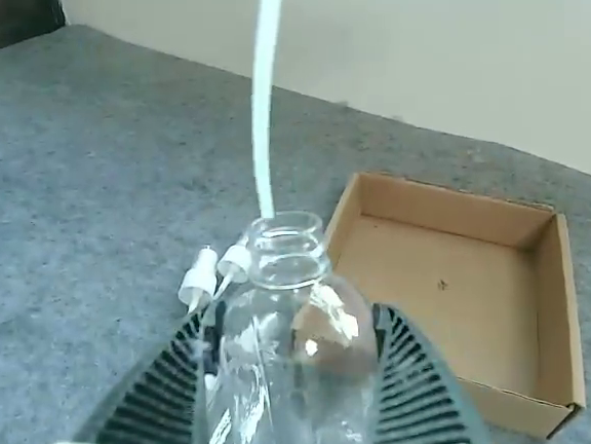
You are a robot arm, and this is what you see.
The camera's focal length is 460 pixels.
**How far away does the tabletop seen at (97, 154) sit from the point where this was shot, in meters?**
0.45

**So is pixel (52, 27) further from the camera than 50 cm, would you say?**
Yes

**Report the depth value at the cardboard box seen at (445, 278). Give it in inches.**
13

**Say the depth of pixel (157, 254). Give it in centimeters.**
35

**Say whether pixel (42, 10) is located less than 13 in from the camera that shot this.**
No

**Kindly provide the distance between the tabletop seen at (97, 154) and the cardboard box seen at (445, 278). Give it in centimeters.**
34

